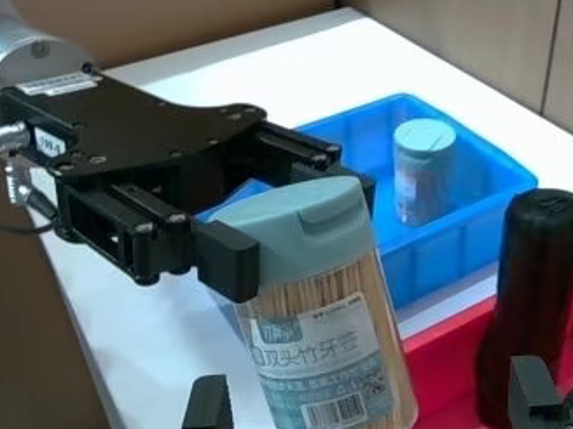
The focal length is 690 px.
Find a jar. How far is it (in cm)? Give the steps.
Position in the image: (320, 330)
Edge pixels: (245, 342), (388, 307)
Apparent size = √((388 − 245)² + (342 − 307)²) = 147 px
Actual size ≈ 4.5 cm
Distance from the camera = focal length × actual size ÷ apparent size = 690 × 4.5 ÷ 147 = 21.1 cm
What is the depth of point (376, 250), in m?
0.21
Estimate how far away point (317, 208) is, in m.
0.20
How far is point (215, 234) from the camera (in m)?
0.19
